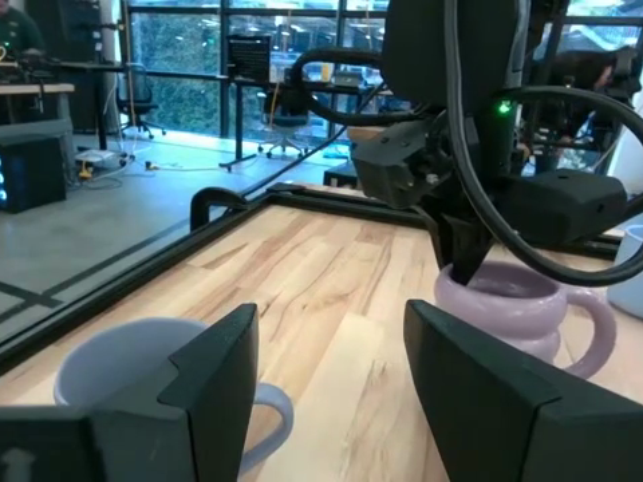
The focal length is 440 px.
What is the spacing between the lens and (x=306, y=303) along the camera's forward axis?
485 millimetres

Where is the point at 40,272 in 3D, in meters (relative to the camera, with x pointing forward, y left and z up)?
(2.088, 1.424, -0.160)

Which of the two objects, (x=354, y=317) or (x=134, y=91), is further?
(x=134, y=91)

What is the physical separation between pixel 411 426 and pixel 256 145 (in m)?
4.816

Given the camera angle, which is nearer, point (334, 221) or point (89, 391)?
point (89, 391)

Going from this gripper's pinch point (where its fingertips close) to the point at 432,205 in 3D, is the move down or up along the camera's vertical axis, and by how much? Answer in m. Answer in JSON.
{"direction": "up", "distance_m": 0.045}

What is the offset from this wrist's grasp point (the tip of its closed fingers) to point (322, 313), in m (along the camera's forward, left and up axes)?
(0.357, 0.002, -0.058)

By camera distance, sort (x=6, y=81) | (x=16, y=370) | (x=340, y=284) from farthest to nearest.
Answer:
(x=6, y=81) > (x=340, y=284) > (x=16, y=370)

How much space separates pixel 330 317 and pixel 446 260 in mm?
166

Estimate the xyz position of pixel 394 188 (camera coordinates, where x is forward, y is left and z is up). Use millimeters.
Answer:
(258, -42, 31)

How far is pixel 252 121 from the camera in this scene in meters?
4.841

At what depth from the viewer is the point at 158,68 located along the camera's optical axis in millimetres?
4807

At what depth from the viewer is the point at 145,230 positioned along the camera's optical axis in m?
2.714

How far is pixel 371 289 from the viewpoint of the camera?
0.532 m

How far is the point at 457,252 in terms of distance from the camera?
320 millimetres

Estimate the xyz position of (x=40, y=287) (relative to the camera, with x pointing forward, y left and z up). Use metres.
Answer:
(1.953, 1.332, -0.219)

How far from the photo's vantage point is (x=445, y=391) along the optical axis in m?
0.085

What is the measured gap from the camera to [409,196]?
0.259m

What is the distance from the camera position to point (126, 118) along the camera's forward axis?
4.806m

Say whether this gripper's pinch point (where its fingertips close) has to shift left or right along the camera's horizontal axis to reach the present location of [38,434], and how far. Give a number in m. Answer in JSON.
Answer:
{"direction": "left", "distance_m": 0.025}

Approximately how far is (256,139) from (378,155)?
4.823m

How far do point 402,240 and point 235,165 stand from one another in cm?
387.2

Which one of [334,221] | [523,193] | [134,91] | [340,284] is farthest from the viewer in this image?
[134,91]

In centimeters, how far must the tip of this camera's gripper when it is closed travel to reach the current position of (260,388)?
13.5

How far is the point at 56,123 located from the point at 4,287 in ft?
5.438
